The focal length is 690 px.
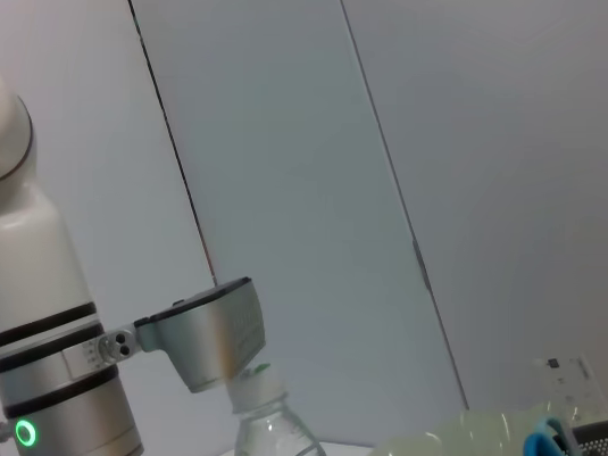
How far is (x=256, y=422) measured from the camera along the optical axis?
384mm

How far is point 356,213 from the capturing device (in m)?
0.686

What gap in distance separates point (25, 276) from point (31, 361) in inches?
1.54

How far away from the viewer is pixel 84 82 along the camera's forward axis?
2.924 feet

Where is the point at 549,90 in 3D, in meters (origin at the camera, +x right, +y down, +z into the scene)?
(0.175, -0.098, 0.491)

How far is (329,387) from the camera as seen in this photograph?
796 millimetres

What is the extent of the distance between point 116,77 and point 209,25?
180 millimetres

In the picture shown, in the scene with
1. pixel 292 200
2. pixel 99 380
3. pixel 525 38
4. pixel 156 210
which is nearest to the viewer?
pixel 99 380

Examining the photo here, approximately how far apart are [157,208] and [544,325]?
1.799 ft

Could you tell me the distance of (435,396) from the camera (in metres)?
0.664

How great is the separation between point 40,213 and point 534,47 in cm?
35.3

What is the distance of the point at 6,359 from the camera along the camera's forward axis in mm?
323

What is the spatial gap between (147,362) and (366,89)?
1.538 ft

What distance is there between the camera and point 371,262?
688mm

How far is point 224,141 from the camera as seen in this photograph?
0.844m

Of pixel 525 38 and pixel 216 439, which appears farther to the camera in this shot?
pixel 216 439

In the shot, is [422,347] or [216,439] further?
[216,439]

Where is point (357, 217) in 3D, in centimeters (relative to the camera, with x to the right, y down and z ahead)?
(5.4, -1.0, 68.7)

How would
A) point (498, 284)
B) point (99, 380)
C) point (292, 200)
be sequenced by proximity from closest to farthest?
point (99, 380), point (498, 284), point (292, 200)

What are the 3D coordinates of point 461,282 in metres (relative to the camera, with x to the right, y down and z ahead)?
(0.138, 0.048, 0.602)

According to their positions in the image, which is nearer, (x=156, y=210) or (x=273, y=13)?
(x=273, y=13)

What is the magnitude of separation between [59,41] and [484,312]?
63.0 centimetres

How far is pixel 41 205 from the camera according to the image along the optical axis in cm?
34.8
